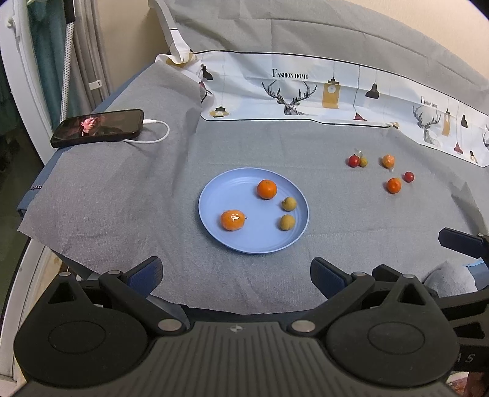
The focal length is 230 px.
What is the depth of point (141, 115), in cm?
33.2
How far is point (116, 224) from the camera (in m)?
0.249
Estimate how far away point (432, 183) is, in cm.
50.4
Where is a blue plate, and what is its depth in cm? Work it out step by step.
Location: (214, 195)
Opposite edges: (198, 211), (309, 211)
Size in the image = 309 - 198 = 111 px
True size ~ 20.0 cm
Distance from the camera = focal length * true size / size in the image = 230 * 20.0 / 111 = 41.4 cm
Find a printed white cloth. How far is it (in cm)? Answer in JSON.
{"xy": [306, 89], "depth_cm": 68.3}
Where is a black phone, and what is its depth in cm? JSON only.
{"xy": [98, 127], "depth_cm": 29.7}
